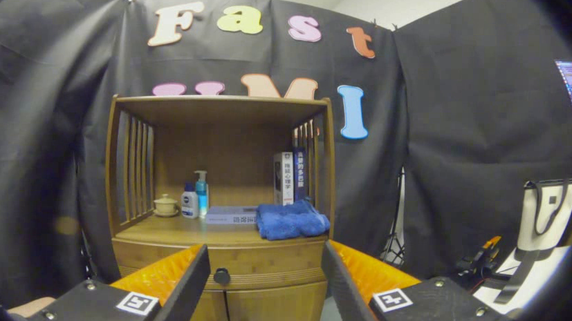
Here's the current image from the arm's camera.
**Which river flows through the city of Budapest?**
The Danube flows through Budapest.

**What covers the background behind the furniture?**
Black cloth hangs behind it.

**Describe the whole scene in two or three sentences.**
A wooden cabinet with an open shelf stands in front of black cloth, with colorful letters hung above and around it. On the shelf are a small lidded pot, two bottles, some books and a blue towel. Two dark gripper jaws with orange parts and black-and-white square markers reach in from the bottom.

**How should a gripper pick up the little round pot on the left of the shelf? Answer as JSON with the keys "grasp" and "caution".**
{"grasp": "close gently around the sides of the body", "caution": "keep it upright and don't lift by the lid, which may come off"}

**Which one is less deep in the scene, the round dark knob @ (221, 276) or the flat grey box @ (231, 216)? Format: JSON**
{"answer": "round dark knob"}

